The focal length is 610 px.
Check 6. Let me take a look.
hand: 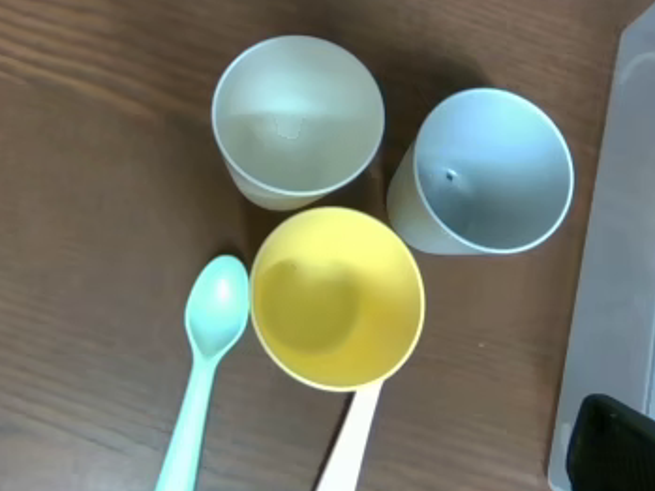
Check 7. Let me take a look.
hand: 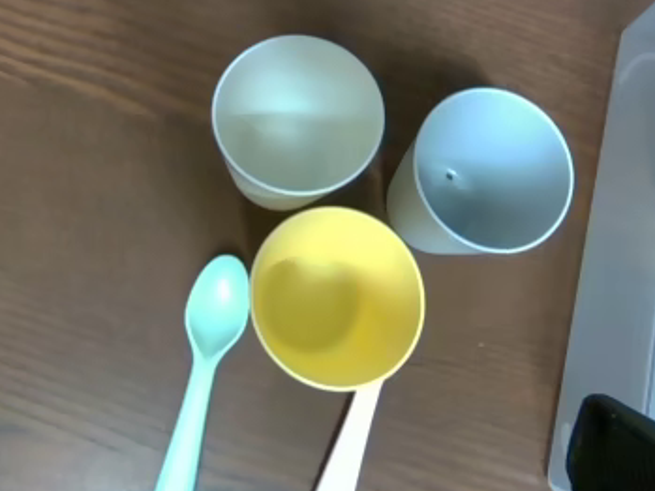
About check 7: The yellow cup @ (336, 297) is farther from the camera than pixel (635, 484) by 25.6 centimetres.
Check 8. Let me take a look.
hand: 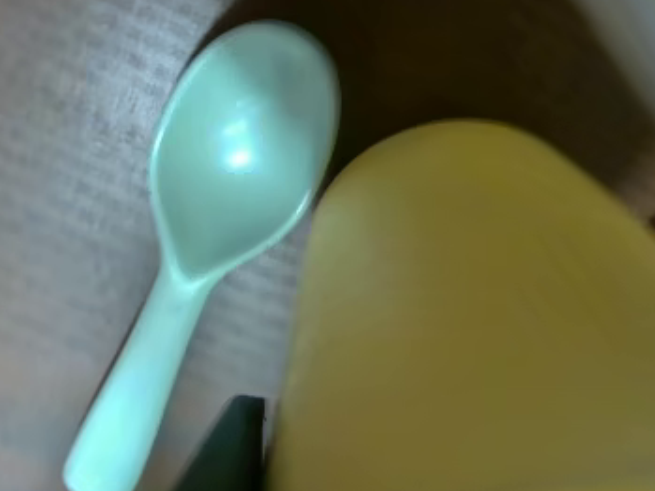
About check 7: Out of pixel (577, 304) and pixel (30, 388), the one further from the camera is pixel (577, 304).
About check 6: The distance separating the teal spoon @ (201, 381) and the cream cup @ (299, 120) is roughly 15.0 centimetres.
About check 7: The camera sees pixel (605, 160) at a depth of 38.1 centimetres.
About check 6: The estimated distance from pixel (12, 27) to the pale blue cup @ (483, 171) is 28.4 centimetres.
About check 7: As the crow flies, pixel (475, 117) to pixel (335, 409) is 17.0 centimetres.
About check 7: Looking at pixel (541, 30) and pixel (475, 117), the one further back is pixel (541, 30).
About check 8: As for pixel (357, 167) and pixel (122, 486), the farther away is pixel (122, 486).
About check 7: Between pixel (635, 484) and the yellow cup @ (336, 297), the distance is 25.8 centimetres.
